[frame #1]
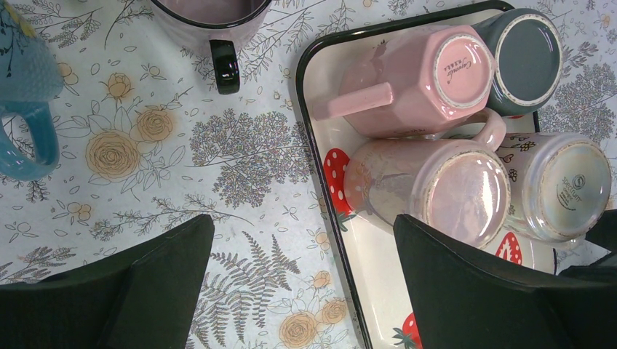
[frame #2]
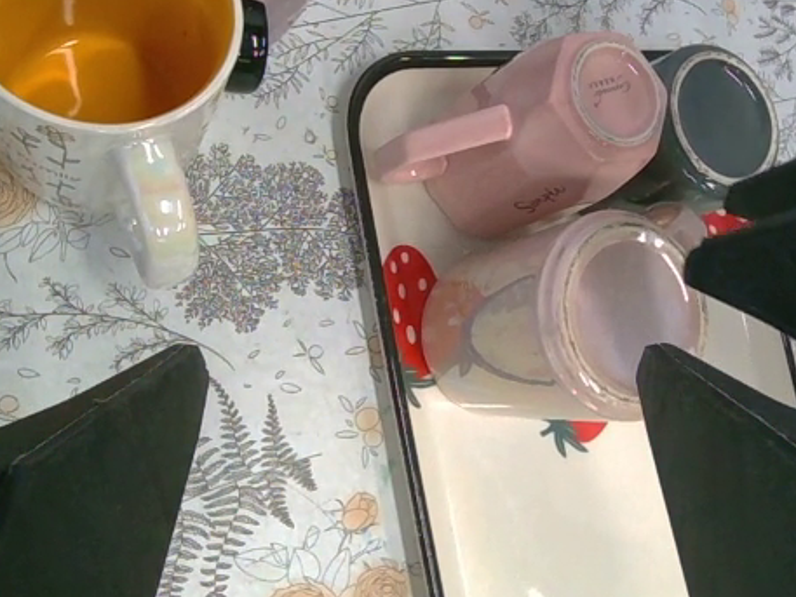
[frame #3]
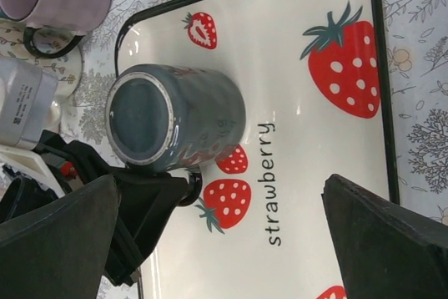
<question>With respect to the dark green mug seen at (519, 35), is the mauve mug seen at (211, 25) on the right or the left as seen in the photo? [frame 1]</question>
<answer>left</answer>
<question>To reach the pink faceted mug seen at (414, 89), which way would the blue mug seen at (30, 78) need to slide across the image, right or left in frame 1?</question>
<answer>right</answer>
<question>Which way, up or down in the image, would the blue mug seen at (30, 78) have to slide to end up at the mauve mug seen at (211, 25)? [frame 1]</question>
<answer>up</answer>
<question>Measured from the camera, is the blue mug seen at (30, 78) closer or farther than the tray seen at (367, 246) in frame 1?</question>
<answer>closer</answer>
